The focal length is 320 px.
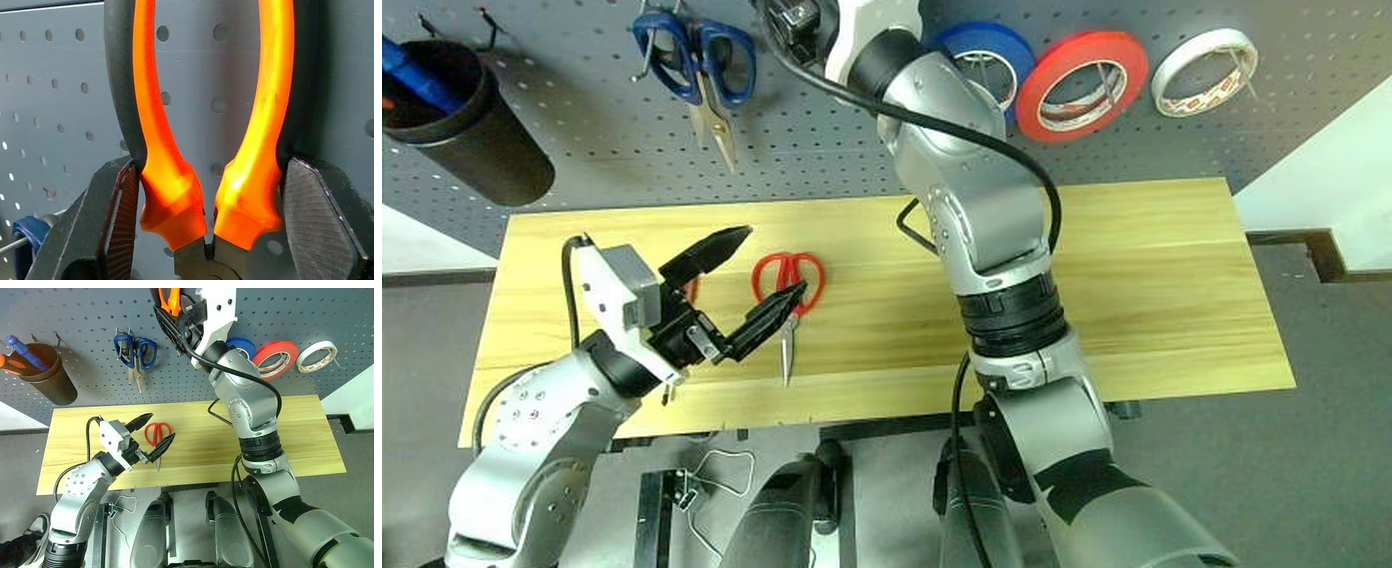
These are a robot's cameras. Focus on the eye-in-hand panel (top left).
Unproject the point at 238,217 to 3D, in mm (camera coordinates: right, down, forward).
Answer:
(14, 21, 87)

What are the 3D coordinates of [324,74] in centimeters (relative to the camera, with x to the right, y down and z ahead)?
(3.9, -1.8, 9.2)

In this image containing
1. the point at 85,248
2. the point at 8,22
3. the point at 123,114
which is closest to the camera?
the point at 85,248

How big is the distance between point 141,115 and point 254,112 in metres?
0.029

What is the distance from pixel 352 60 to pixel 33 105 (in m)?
0.159

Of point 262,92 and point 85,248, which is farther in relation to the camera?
point 262,92

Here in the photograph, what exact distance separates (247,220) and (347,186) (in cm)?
2.7

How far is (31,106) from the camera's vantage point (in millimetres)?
179

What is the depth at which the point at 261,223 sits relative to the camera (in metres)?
0.087

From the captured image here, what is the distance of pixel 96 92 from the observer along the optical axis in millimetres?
147

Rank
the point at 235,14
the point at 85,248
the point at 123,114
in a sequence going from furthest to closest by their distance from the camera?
1. the point at 235,14
2. the point at 123,114
3. the point at 85,248

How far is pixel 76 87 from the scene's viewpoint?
153 mm

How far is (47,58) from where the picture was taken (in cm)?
15.9

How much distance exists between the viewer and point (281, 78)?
79 mm

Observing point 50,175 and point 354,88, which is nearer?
point 354,88

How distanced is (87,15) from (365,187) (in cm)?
12.5

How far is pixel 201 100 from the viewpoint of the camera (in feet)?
0.392

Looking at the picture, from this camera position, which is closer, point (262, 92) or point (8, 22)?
point (262, 92)

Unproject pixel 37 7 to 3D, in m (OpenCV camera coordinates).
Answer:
(-0.073, -0.065, 0.154)

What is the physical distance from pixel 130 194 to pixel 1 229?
0.744 feet

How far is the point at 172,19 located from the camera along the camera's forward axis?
11.6cm

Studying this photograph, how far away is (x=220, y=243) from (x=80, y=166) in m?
0.104

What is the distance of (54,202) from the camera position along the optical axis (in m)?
0.194
